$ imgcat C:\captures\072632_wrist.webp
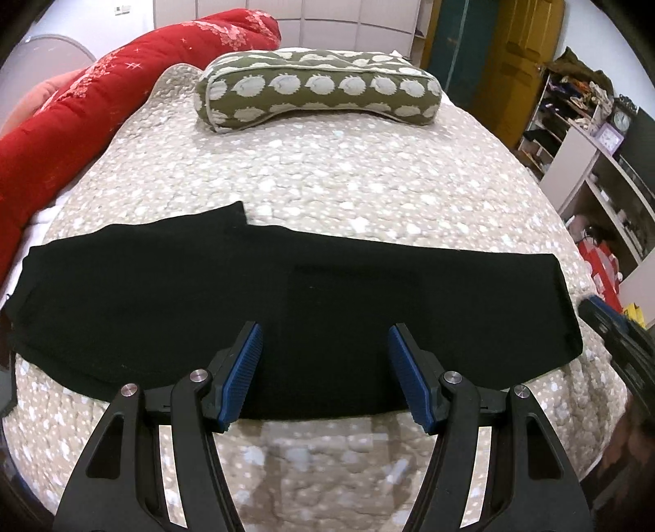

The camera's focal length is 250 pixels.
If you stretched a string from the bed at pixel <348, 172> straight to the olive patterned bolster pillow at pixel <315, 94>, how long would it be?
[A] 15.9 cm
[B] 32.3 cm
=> A
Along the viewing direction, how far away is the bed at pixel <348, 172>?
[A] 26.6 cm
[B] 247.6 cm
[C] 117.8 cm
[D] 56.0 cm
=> A
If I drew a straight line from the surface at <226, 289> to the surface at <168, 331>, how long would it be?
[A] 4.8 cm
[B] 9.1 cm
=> A
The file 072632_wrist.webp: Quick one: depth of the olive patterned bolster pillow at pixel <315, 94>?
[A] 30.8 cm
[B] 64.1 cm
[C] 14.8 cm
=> A
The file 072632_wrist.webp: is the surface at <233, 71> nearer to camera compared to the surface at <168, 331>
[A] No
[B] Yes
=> A
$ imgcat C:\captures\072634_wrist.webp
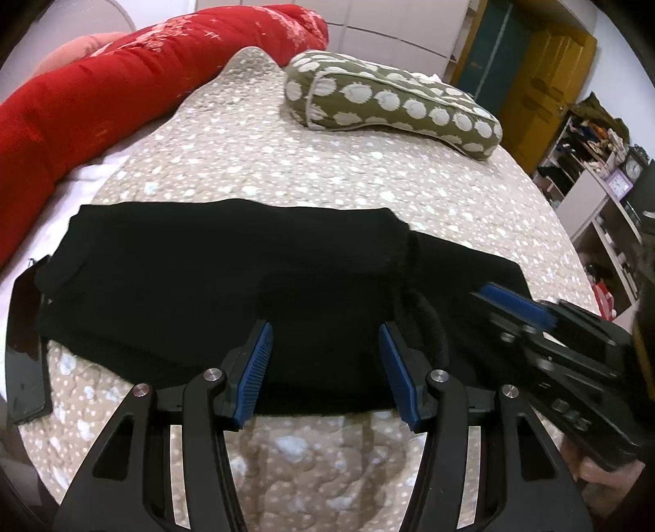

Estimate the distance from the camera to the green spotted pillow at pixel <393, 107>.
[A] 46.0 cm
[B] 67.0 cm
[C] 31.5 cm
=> C
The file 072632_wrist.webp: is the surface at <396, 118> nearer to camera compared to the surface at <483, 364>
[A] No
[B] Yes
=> A
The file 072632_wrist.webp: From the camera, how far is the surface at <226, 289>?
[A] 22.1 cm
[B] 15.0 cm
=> B
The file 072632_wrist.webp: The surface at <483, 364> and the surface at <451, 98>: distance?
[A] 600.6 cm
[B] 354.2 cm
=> B
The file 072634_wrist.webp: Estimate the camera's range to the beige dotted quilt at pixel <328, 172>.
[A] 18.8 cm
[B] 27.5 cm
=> B
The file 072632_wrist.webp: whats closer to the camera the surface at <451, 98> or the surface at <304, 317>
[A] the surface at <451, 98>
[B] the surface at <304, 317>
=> B
